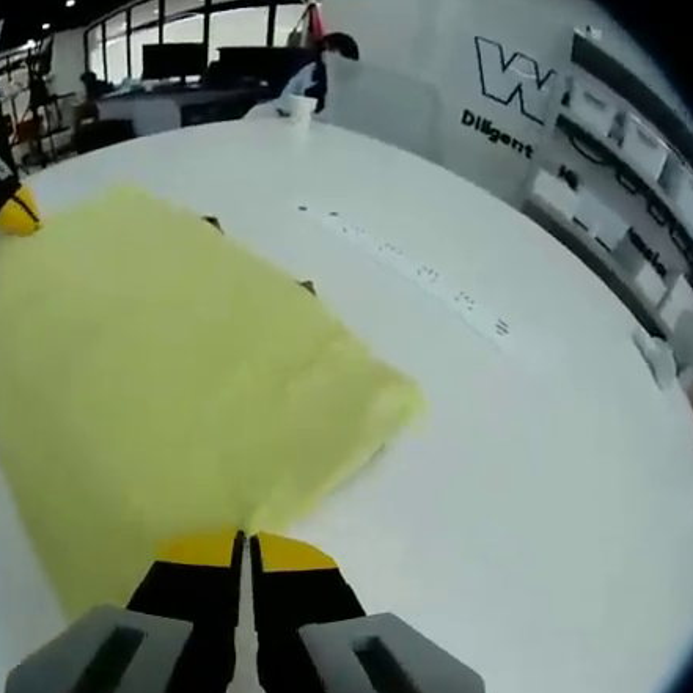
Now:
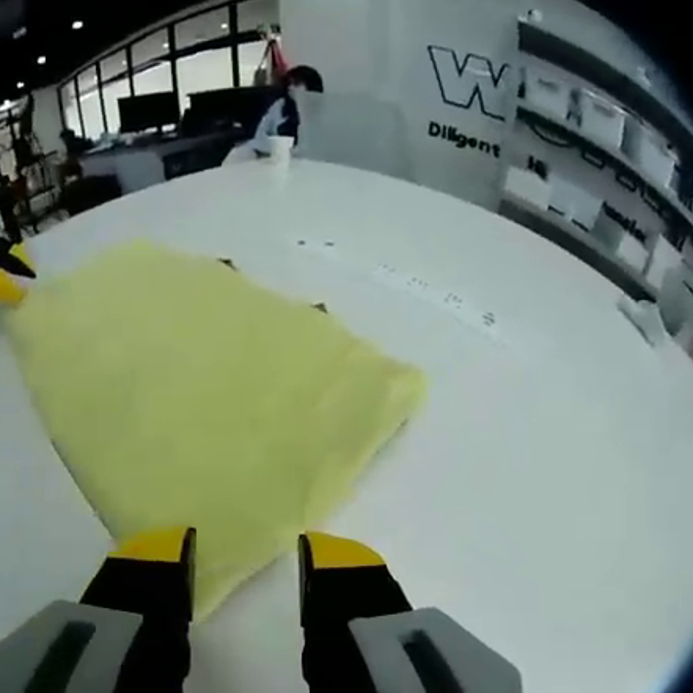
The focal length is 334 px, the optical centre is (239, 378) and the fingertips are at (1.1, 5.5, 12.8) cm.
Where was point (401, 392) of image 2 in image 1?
[390, 404]
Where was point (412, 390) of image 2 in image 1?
[404, 404]
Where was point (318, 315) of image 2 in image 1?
[304, 294]
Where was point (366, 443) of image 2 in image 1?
[344, 454]
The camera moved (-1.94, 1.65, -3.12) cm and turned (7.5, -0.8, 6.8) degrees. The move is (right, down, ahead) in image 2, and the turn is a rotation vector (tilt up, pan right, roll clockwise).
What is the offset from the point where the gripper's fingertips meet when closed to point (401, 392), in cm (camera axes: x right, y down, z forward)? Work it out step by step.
In image 1: (390, 404)
Lens distortion: significant, but it mostly cancels in the depth
Corrected for the turn = (390, 404) rotated by (-7.5, 0.8, -6.8) degrees = (403, 430)
Disparity in y = 430 - 392 = 38 px
Pixels from centre = 430 - 378 = 52 px
Depth = (focal length * move down - pixels from centre * move ahead) / disparity = (334 * 1.65 - 52 * (-3.12)) / 38 = (551.1 - (-162.24)) / 38 = 713.34 / 38 = 18.8 cm
Right of the camera ≈ 10.0 cm
Down from the camera ≈ 0.8 cm
Offset = (right, down, depth) - fingertips = (10.0, 0.8, 18.8) - (1.1, 5.5, 12.8) = (8.9, -4.7, 6.0) cm
Between the fingers? no
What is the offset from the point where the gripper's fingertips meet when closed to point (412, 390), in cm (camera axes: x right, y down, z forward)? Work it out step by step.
In image 1: (404, 404)
Lens distortion: significant, but it mostly cancels in the depth
Corrected for the turn = (404, 404) rotated by (-7.5, 0.8, -6.8) degrees = (417, 428)
Disparity in y = 428 - 390 = 38 px
Pixels from centre = 428 - 378 = 50 px
Depth = (focal length * move down - pixels from centre * move ahead) / disparity = (334 * 1.65 - 50 * (-3.12)) / 38 = (551.1 - (-156)) / 38 = 707.1 / 38 = 18.6 cm
Right of the camera ≈ 10.7 cm
Down from the camera ≈ 0.7 cm
Offset = (right, down, depth) - fingertips = (10.7, 0.7, 18.6) - (1.1, 5.5, 12.8) = (9.6, -4.8, 5.8) cm
Between the fingers? no
